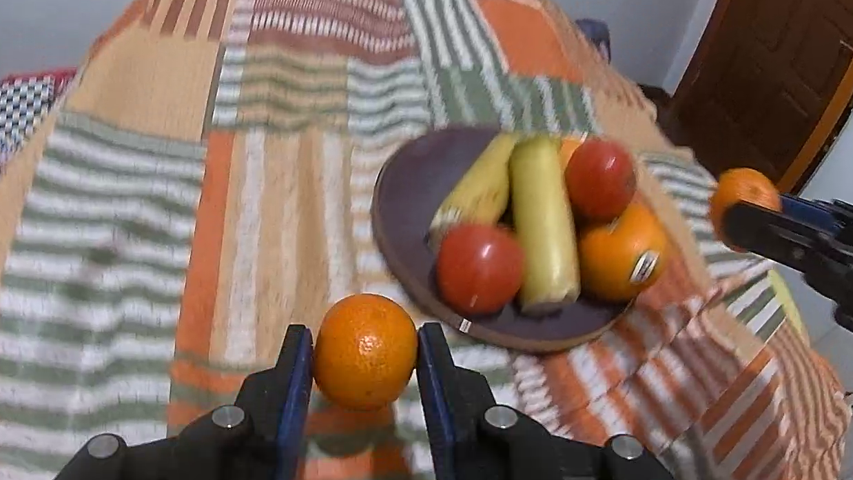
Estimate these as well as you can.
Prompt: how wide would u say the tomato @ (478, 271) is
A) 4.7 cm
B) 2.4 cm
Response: A)

